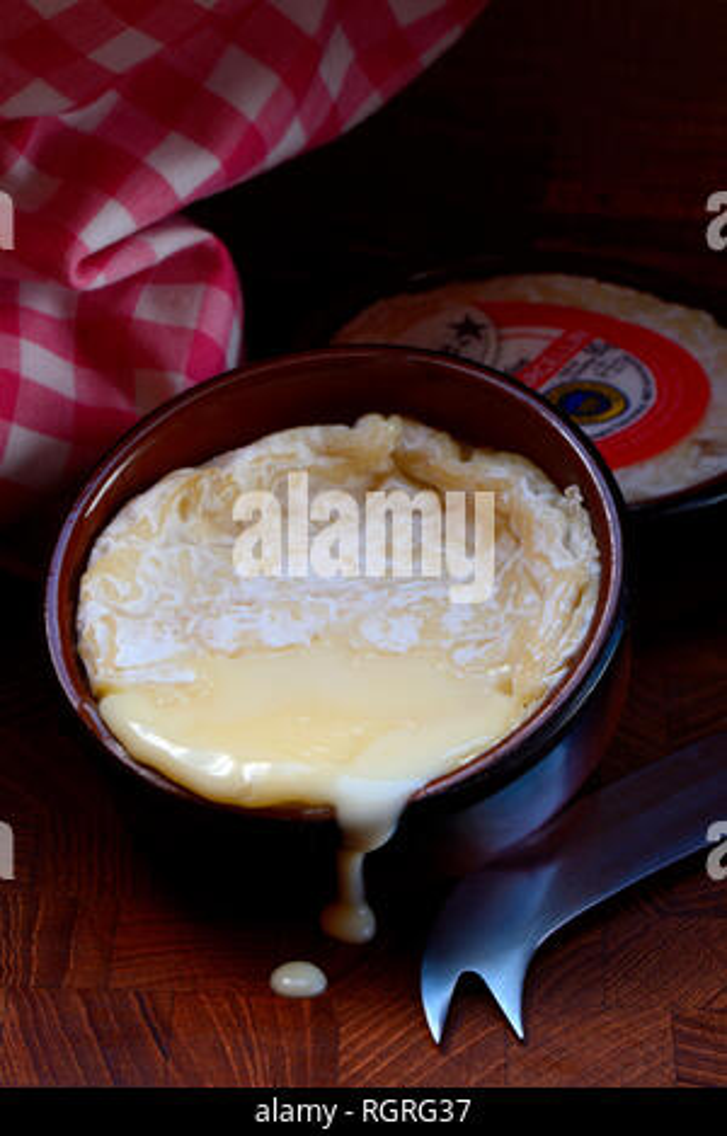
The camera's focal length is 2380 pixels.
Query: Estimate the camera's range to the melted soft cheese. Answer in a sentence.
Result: I'd estimate 19.9 in.
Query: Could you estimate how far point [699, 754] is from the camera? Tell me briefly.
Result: 20.7 in, roughly.
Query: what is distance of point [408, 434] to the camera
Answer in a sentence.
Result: I'd estimate 21.4 in.
